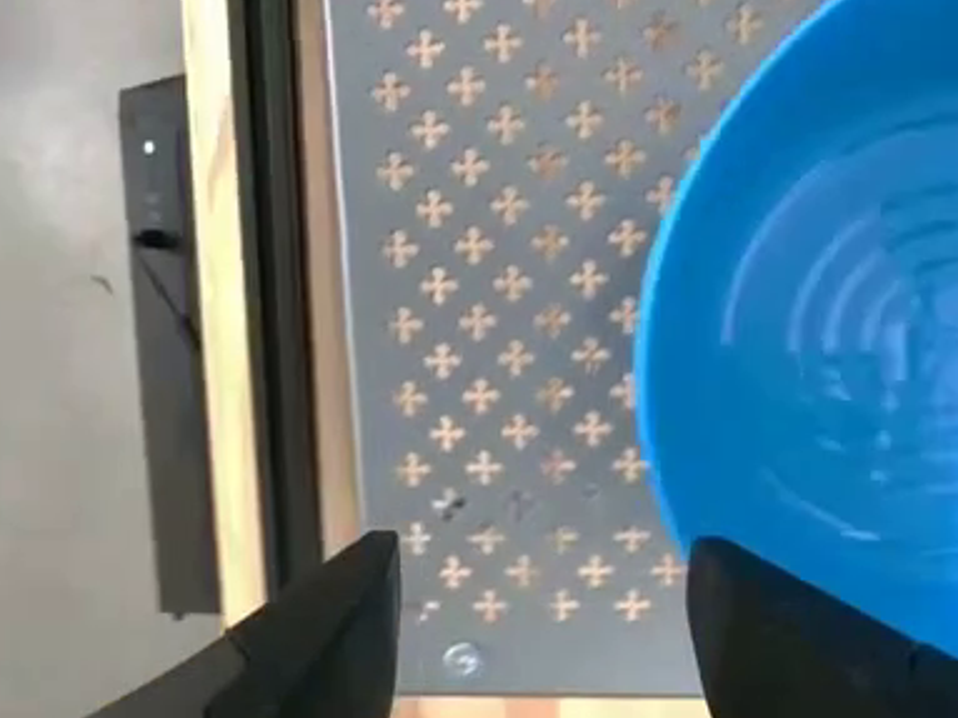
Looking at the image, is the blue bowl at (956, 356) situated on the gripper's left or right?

right

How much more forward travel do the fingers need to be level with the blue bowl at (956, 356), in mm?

Around 50 millimetres forward.

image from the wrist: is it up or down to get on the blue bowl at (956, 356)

Up.

